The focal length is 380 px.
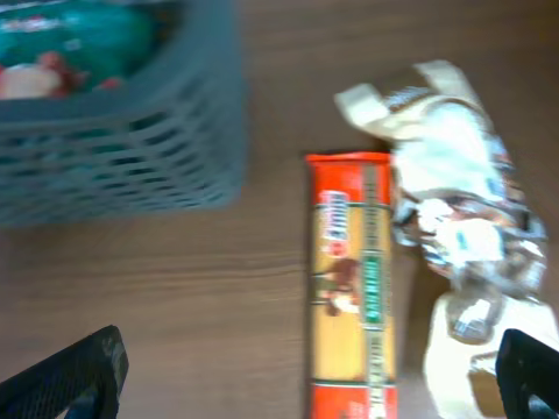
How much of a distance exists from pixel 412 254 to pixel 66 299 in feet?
1.312

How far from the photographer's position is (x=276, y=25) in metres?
0.540

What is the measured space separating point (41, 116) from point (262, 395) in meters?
0.326

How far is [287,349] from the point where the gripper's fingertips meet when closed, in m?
0.333

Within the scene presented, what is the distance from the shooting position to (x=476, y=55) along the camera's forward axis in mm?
488

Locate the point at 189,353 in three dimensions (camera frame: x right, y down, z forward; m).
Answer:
(-0.096, 0.156, 0.418)

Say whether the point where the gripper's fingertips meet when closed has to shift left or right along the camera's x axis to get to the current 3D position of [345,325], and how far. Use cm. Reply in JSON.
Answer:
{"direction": "right", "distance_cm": 5.8}

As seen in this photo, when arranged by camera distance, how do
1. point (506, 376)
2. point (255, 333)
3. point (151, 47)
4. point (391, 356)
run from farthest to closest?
point (151, 47), point (255, 333), point (391, 356), point (506, 376)

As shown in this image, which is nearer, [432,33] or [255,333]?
[255,333]

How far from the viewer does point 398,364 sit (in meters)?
0.387

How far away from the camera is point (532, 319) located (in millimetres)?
357

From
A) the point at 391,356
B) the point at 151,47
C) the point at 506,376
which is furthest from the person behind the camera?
the point at 151,47

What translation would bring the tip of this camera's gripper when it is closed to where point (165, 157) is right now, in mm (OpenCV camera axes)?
(-89, -72, 187)

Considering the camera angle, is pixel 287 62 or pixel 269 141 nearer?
pixel 269 141

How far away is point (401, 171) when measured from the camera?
0.420 m

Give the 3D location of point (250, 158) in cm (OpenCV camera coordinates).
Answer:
(-3.4, -6.3, 48.0)

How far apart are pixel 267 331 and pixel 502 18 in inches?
20.68

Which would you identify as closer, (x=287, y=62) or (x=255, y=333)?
(x=255, y=333)

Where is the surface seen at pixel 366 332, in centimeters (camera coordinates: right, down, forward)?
(8.7, 12.2, 36.9)

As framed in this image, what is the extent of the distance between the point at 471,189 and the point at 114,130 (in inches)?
14.02

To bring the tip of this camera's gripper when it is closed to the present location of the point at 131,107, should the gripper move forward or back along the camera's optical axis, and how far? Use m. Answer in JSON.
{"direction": "forward", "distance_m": 0.106}

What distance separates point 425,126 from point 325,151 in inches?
4.92

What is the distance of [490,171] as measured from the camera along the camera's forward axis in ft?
1.350

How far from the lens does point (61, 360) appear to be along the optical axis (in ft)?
0.252

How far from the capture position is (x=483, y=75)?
0.478 m

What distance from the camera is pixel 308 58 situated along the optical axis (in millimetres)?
516

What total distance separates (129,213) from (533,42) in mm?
579
